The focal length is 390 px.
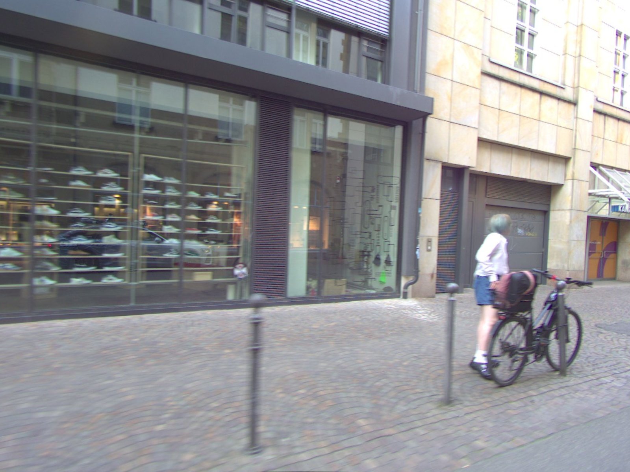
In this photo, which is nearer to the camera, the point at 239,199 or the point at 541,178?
the point at 239,199

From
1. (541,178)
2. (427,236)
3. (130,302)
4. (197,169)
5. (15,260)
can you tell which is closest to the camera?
(130,302)

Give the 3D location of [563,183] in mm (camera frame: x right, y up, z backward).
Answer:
(7684, 1562, -12224)

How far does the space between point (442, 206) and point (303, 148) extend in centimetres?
407

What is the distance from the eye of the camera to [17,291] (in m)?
5.31

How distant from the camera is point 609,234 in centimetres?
1549

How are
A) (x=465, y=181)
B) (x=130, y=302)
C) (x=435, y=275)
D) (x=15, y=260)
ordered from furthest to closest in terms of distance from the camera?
(x=465, y=181)
(x=435, y=275)
(x=15, y=260)
(x=130, y=302)

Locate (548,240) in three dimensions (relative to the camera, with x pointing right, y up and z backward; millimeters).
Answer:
(7428, -152, -12555)

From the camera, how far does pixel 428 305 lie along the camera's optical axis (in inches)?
312

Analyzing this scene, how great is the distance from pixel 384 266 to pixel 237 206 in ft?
13.1

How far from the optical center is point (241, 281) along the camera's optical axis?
7091 millimetres

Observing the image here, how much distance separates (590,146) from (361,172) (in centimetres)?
821

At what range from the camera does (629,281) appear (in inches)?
555

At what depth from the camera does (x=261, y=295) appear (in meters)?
7.12

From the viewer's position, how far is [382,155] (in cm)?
929

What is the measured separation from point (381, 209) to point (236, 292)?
13.2 feet

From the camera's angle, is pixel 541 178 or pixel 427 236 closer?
pixel 427 236

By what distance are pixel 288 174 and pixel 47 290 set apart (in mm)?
4679

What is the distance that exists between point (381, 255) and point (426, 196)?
5.45 feet

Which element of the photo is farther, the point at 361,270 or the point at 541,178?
the point at 541,178

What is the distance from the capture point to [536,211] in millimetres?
12557

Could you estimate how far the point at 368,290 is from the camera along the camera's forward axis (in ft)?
27.9

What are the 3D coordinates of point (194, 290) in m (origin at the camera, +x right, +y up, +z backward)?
(-2.11, -0.92, -6.75)
